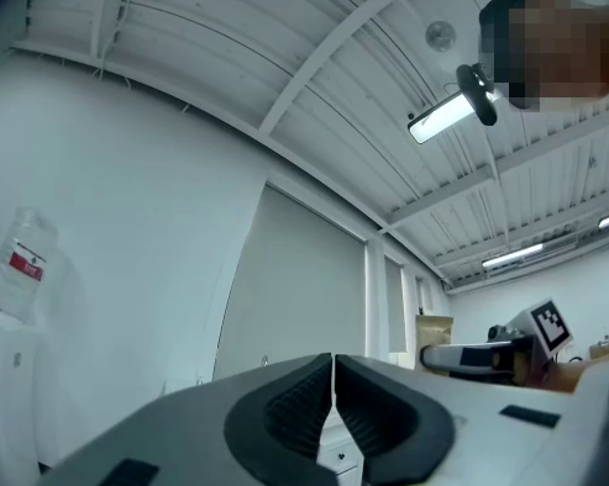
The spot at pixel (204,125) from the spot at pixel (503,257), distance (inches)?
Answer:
About 188 inches.
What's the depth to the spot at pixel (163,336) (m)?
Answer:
The spot at pixel (163,336) sits about 0.82 meters away.
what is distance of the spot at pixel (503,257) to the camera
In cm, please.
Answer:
That's 230 centimeters.
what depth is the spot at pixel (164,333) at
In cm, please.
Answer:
About 83 centimeters from the camera.
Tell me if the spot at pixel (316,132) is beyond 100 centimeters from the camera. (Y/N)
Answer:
Y
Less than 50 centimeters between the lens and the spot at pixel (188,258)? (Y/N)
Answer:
N
